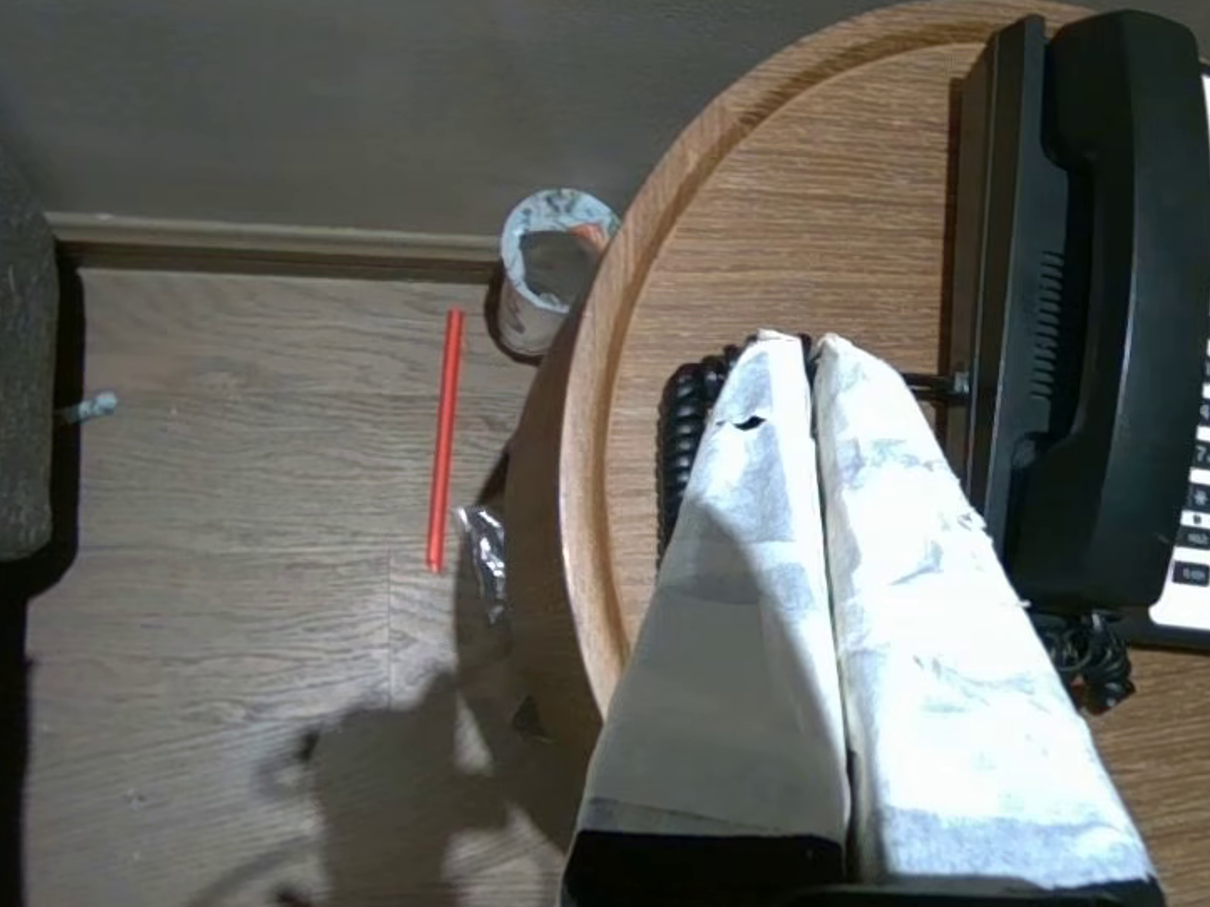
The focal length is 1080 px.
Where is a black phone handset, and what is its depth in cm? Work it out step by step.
Location: (1085, 199)
Edge pixels: (1063, 612), (1094, 17)
Size in the image = √((1094 - 1063)² + (612 - 17)²) = 596 px
True size ≈ 20.4 cm
Distance from the camera = focal length × true size / size in the image = 1080 × 20.4 / 596 = 37.0 cm
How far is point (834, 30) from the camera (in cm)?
43.1
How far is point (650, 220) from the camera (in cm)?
38.3
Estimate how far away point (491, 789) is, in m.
0.899
